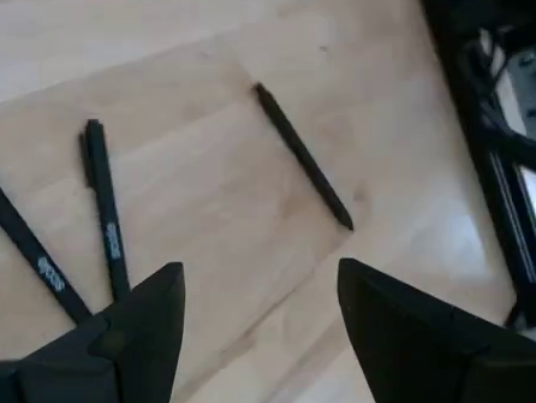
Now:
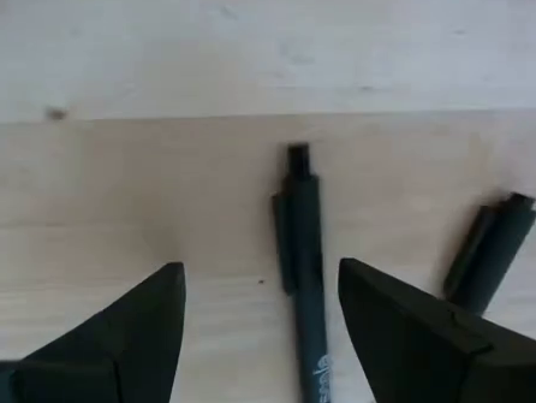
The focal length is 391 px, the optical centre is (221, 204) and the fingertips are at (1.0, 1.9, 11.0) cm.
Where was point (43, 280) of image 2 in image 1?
out of view
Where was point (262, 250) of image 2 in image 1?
out of view
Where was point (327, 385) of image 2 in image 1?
[55, 277]
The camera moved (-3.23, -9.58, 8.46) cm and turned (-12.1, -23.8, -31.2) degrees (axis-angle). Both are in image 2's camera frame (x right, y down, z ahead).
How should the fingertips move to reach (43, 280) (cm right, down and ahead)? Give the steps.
In image 1: out of view, so can't triangulate
Depth: about 10.4 cm
Right of the camera = (x - centre x) * depth / focal length = (43 - 221) * 10.4 / 391 = -4.7 cm
Down from the camera = (y - centre y) * depth / focal length = (280 - 204) * 10.4 / 391 = 2.0 cm
Offset = (right, down, depth) - fingertips = (-4.7, 2.0, 10.4) - (1.0, 1.9, 11.0) = (-5.7, 0.1, -0.6) cm
Is that point where the fingertips would close? no
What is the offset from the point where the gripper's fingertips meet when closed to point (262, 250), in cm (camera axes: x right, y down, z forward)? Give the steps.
In image 1: out of view, so can't triangulate
Depth: about 11.0 cm
Right of the camera = (x - centre x) * depth / focal length = (262 - 221) * 11.0 / 391 = 1.2 cm
Down from the camera = (y - centre y) * depth / focal length = (250 - 204) * 11.0 / 391 = 1.3 cm
Offset = (right, down, depth) - fingertips = (1.2, 1.3, 11.0) - (1.0, 1.9, 11.0) = (0.2, -0.6, 0.0) cm
Is that point where the fingertips would close? yes
